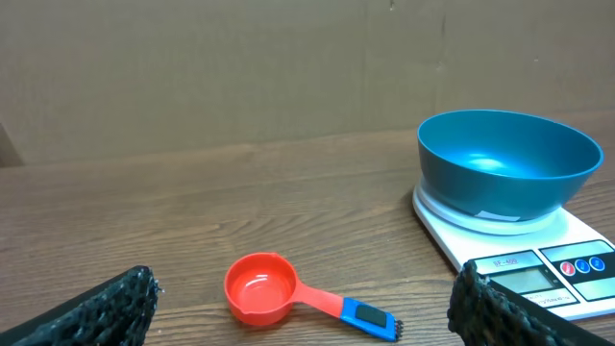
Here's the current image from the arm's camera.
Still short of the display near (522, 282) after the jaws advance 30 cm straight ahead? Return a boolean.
false

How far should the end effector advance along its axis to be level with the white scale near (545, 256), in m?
0.156 m

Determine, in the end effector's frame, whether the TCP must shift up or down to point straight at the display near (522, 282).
down

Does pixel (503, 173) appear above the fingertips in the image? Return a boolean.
true

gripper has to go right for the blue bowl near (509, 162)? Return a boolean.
true

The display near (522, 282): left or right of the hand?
right

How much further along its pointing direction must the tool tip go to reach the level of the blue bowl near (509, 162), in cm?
28.1 cm

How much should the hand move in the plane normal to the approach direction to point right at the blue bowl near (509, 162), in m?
right 0.249 m, then down 0.085 m

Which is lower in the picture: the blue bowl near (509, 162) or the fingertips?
the fingertips

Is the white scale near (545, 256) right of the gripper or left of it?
right

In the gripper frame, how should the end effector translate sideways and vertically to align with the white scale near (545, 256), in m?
right 0.223 m, then down 0.125 m

